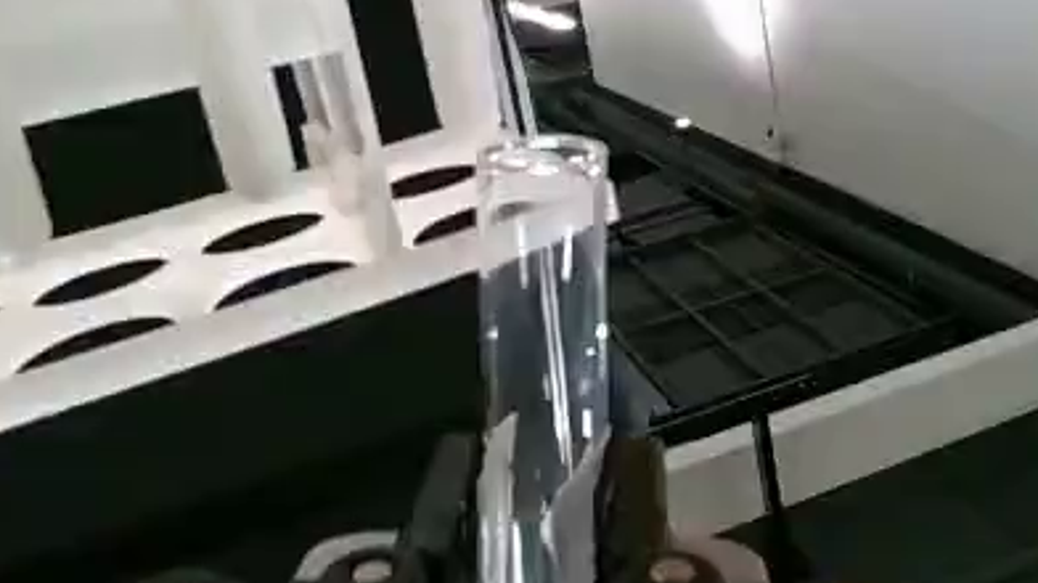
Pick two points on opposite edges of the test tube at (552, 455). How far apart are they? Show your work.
Actual span ≈ 1.6 cm
Endpoints: (485, 456), (601, 455)
Apparent span = √((601 - 485)² + (456 - 455)²) = 116 px
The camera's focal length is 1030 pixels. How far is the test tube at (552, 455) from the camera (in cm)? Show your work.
Depth = focal length × actual span / apparent span = 1030 × 1.6 / 116 = 14.2 cm
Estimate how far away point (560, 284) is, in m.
0.134
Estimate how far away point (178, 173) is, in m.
1.245
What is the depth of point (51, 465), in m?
1.266
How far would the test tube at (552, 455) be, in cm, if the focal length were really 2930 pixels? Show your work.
Depth = focal length × actual span / apparent span = 2930 × 1.6 / 116 = 40.4 cm
